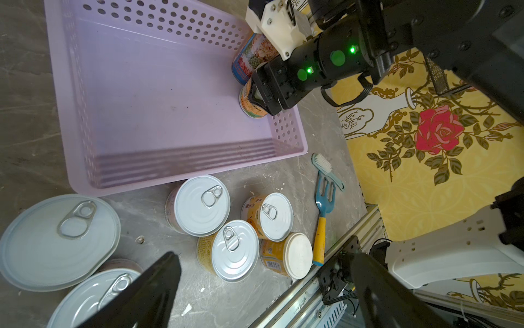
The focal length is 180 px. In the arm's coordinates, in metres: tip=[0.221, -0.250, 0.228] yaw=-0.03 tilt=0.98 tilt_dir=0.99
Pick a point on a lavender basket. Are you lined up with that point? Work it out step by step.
Lavender basket: pixel (170, 158)
Spot straight below the gripper: (168, 237)
Gap right in the picture ≈ -0.014 m
Gap up in the picture ≈ 0.109 m
Picture right, in the arm's axes = (cos(yaw), sin(yaw)) = (cos(-0.03), sin(-0.03)) = (1.000, -0.030)
Picture up, in the arm's axes = (-sin(yaw), cos(yaw)) = (0.030, 1.000)
Move = gap right * picture right + gap up * picture up = -0.014 * (1.000, -0.030) + 0.109 * (0.030, 1.000) = (-0.011, 0.109) m
Goal = tip + move = (0.221, -0.250) + (-0.011, 0.109) = (0.210, -0.141) m
Distance to move = sqrt((-0.011)^2 + 0.109^2) = 0.110 m
Lined up (within 0.02 m)? 0.110 >= 0.02, so no
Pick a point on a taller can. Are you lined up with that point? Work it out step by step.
Taller can: pixel (249, 56)
Spot straight below the gripper: (168, 237)
Gap right in the picture ≈ 0.086 m
Gap up in the picture ≈ 0.308 m
Picture right, in the arm's axes = (cos(yaw), sin(yaw)) = (cos(-0.03), sin(-0.03)) = (1.000, -0.030)
Picture up, in the arm's axes = (-sin(yaw), cos(yaw)) = (0.030, 1.000)
Move = gap right * picture right + gap up * picture up = 0.086 * (1.000, -0.030) + 0.308 * (0.030, 1.000) = (0.095, 0.305) m
Goal = tip + move = (0.221, -0.250) + (0.095, 0.305) = (0.316, 0.055) m
Distance to move = sqrt(0.095^2 + 0.305^2) = 0.319 m
Lined up (within 0.02 m)? 0.319 >= 0.02, so no
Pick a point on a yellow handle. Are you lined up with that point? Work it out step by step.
Yellow handle: pixel (321, 227)
Spot straight below the gripper: (168, 237)
Gap right in the picture ≈ 0.340 m
Gap up in the picture ≈ 0.010 m
Picture right, in the arm's axes = (cos(yaw), sin(yaw)) = (cos(-0.03), sin(-0.03)) = (1.000, -0.030)
Picture up, in the arm's axes = (-sin(yaw), cos(yaw)) = (0.030, 1.000)
Move = gap right * picture right + gap up * picture up = 0.340 * (1.000, -0.030) + 0.010 * (0.030, 1.000) = (0.340, 0.000) m
Goal = tip + move = (0.221, -0.250) + (0.340, 0.000) = (0.561, -0.250) m
Distance to move = sqrt(0.340^2 + 0.000^2) = 0.340 m
Lined up (within 0.02 m)? 0.340 >= 0.02, so no
